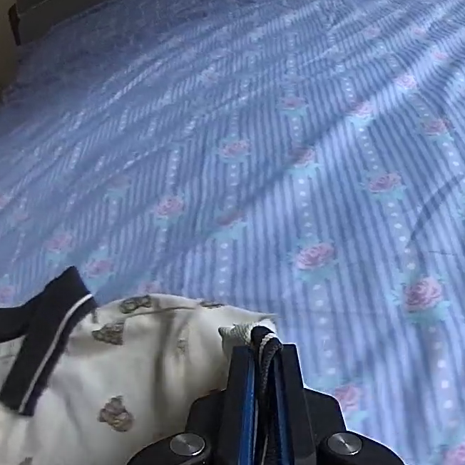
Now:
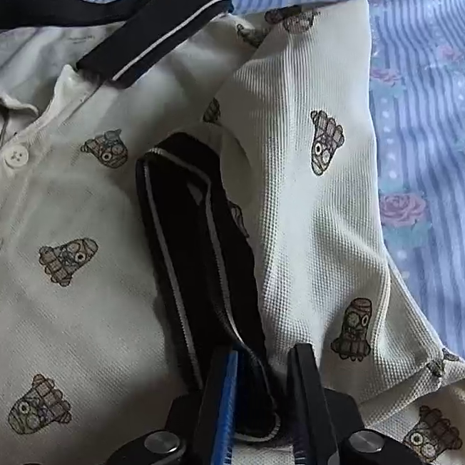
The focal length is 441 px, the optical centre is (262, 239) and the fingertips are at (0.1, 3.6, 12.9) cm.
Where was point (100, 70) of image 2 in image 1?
[11, 404]
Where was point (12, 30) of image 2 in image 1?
out of view
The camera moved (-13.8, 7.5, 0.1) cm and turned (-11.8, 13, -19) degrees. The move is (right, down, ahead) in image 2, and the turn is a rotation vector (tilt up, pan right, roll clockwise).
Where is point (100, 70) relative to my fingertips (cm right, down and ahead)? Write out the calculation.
Match in image 1: (11, 404)
Lens distortion: too large to triangulate
Estimated depth ≈ 19.0 cm
Right of the camera ≈ -7.8 cm
Down from the camera ≈ -8.1 cm
From the fingertips = (right, down, depth) − fingertips = (-7.8, -8.1, 19.0) − (0.1, 3.6, 12.9) = (-7.9, -11.7, 6.1) cm
Between the fingers? no
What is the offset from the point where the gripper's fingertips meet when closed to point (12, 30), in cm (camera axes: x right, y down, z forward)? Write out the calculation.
Match in image 1: out of view, so can't triangulate
Estimated depth ≈ 22.1 cm
Right of the camera ≈ -15.7 cm
Down from the camera ≈ -13.2 cm
From the fingertips = (right, down, depth) − fingertips = (-15.7, -13.2, 22.1) − (0.1, 3.6, 12.9) = (-15.8, -16.8, 9.2) cm
Between the fingers? no
